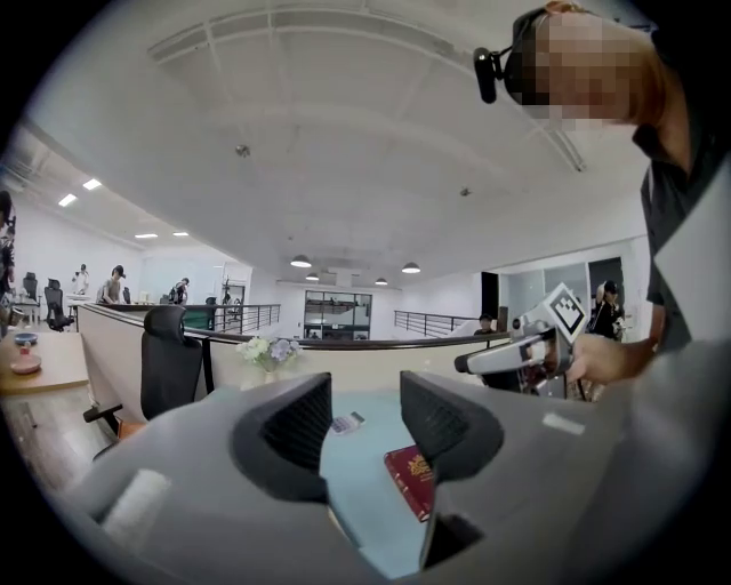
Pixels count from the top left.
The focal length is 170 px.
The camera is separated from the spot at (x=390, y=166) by 101 in.
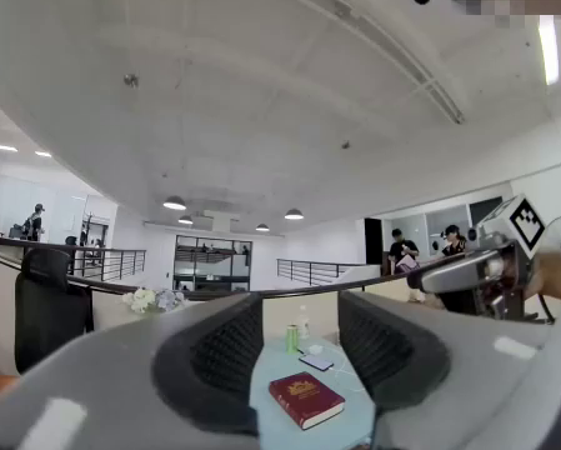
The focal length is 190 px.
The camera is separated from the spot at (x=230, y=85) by 92 in.
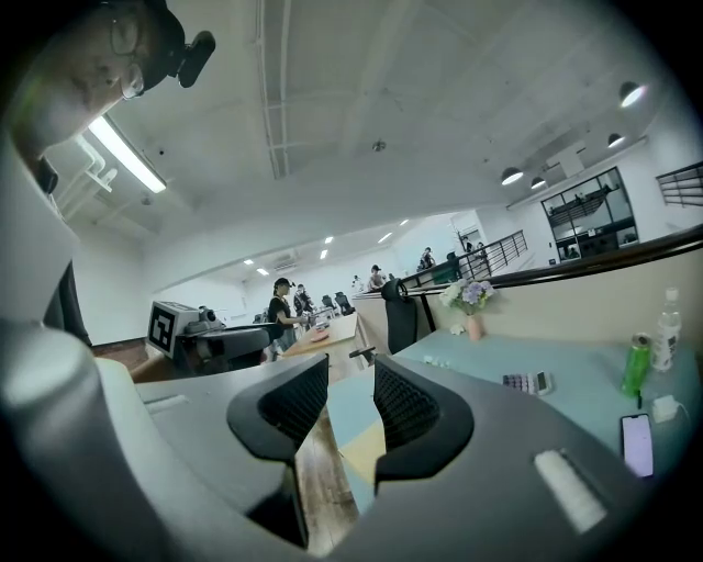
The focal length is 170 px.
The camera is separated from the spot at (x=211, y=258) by 84 in.
